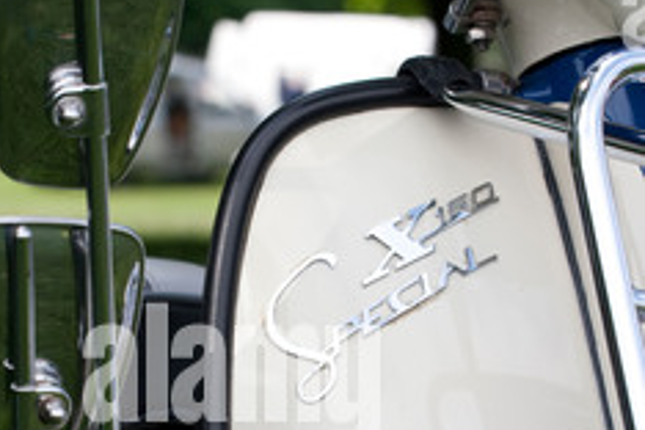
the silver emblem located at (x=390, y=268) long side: 0.14 m.
